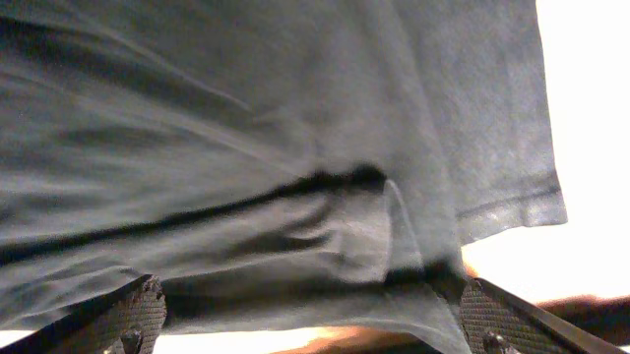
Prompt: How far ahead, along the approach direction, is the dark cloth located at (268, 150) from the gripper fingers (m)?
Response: 0.072 metres

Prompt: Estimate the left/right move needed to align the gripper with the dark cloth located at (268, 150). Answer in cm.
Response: left 2.1 centimetres

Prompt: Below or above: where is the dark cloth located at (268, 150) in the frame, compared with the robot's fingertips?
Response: above

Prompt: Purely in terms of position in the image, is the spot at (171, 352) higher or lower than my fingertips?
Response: lower

